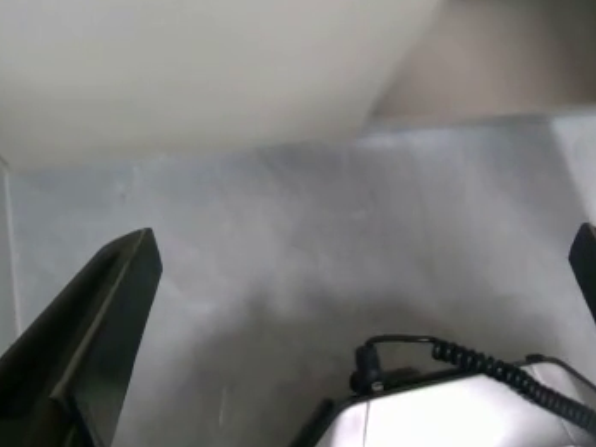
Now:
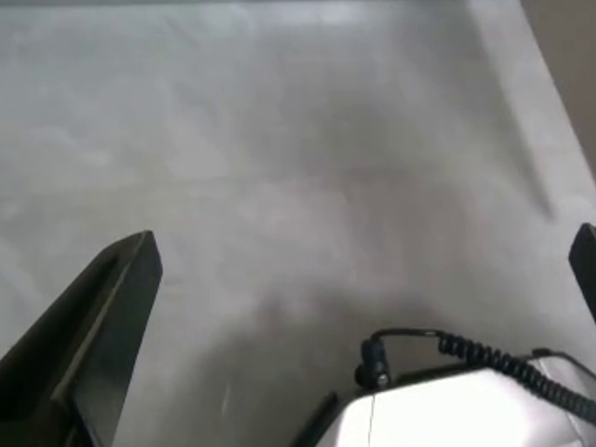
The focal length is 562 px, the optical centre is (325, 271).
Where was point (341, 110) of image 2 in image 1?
[434, 239]
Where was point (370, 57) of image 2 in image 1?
[460, 183]
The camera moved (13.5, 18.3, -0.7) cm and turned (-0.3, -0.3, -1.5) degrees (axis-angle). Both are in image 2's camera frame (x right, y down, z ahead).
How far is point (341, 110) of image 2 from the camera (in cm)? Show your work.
Match in image 1: (434, 239)
Lens distortion: small
Corrected for the turn = (434, 239) rotated by (0.3, 0.3, 1.5) degrees = (438, 239)
Disparity in y = 239 − 110 = 129 px
Pixels from centre = 239 − 271 = -32 px
Depth = (focal length × move down − pixels from centre × move ahead) ÷ disparity = (562 × 18.3 − (-32) × (-0.7)) ÷ 129 = (10284.6 − 22.4) ÷ 129 = 10262.2 ÷ 129 = 79.6 cm
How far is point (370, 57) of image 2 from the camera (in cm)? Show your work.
Match in image 1: (460, 183)
Lens distortion: small
Corrected for the turn = (460, 183) rotated by (0.3, 0.3, 1.5) degrees = (466, 183)
Disparity in y = 183 − 57 = 126 px
Pixels from centre = 183 − 271 = -88 px
Depth = (focal length × move down − pixels from centre × move ahead) ÷ disparity = (562 × 18.3 − (-88) × (-0.7)) ÷ 126 = (10284.6 − 61.6) ÷ 126 = 10223 ÷ 126 = 81.1 cm
